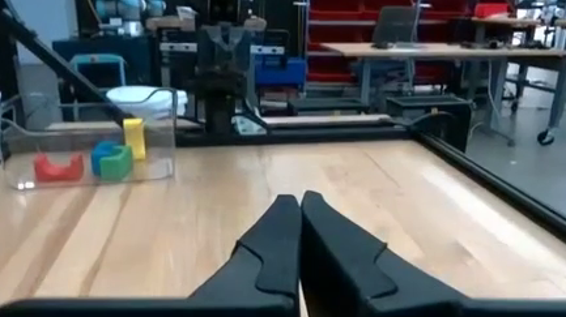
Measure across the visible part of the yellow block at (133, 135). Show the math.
True size ≈ 5.9 cm
Endpoints: (132, 118), (135, 159)
Size in the image = sqrt((135 - 132)^2 + (159 - 118)^2) = 41 px
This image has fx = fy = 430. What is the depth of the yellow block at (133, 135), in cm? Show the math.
Depth = focal length * true size / size in the image = 430 * 5.9 / 41 = 61.9 cm
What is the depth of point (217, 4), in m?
0.587
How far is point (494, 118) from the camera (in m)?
3.516
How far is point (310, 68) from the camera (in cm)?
378.4
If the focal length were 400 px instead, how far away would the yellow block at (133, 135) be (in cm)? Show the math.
Depth = focal length * true size / size in the image = 400 * 5.9 / 41 = 57.6 cm
